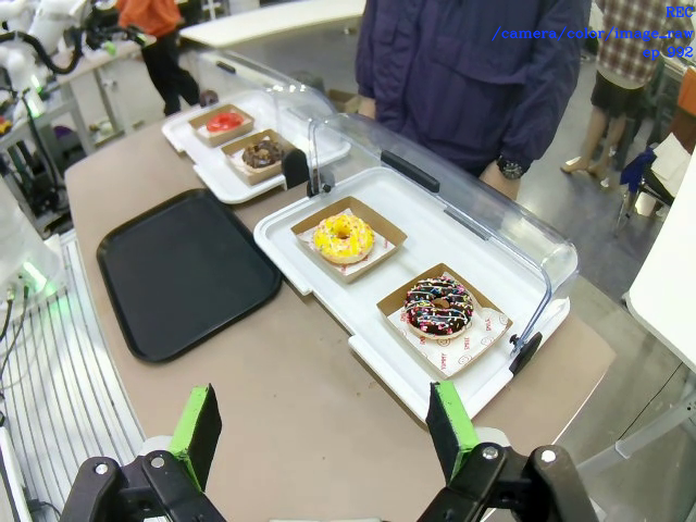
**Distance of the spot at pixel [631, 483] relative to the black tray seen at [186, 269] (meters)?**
1.60 metres

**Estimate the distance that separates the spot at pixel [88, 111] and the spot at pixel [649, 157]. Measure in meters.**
4.52 metres

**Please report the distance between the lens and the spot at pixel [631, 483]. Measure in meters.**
1.03 metres

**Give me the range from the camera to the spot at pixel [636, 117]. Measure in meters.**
1.78 metres

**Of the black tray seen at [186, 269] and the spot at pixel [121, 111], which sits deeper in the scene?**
the spot at pixel [121, 111]

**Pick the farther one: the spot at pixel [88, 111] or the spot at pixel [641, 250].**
the spot at pixel [88, 111]

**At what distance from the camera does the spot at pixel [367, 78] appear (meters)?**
0.84 metres

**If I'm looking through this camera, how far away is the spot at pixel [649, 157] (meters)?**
1.67 metres

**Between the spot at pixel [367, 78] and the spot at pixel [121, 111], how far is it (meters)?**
2.29 metres

